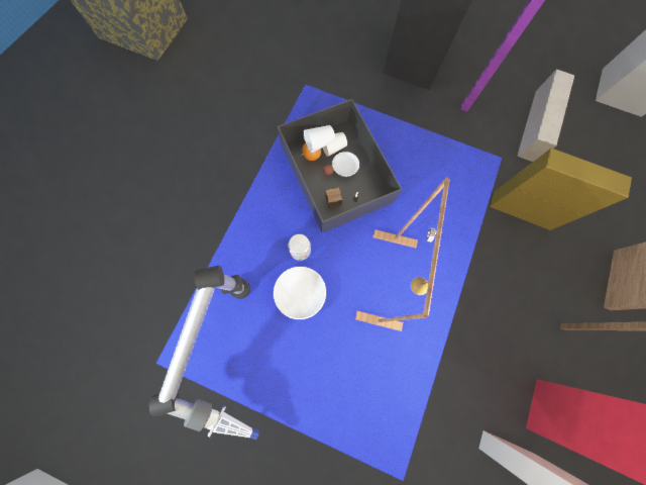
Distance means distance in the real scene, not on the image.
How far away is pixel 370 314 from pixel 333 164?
575 millimetres

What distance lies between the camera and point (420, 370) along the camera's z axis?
1.04m

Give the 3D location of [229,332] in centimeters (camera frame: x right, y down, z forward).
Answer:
(-31.4, 30.4, 105.6)

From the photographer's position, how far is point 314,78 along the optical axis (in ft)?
7.77

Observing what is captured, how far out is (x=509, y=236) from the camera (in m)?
2.07

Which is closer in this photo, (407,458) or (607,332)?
(407,458)

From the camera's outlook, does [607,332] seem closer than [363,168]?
No

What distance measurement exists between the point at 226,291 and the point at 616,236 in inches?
99.02

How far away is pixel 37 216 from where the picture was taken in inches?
80.11

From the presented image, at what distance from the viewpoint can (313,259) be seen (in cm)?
112.9

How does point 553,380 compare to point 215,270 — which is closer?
point 215,270

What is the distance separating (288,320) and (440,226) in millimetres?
627

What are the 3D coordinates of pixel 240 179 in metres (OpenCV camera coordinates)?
(-0.559, -0.429, 2.135)

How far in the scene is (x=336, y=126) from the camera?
1.27 meters

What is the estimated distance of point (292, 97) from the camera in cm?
231.8

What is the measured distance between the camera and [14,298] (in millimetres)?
1896

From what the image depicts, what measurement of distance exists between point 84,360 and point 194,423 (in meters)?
1.45

